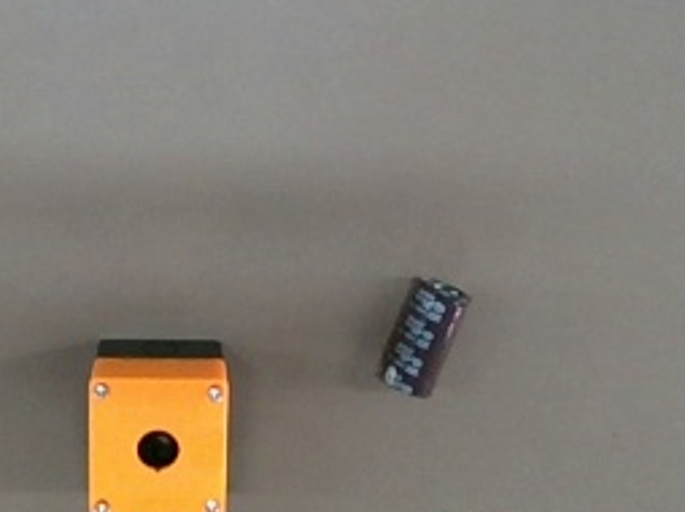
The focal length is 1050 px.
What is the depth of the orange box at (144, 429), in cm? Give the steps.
Physical span ≈ 7.1 cm
Endpoints: (90, 429), (227, 429)
Span in pixels = 227 − 90 = 137 px
Depth = focal length × physical span ÷ span in pixels = 1050 × 7.1 ÷ 137 = 54.4 cm
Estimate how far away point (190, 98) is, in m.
0.574
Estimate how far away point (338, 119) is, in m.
0.576
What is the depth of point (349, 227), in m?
0.587
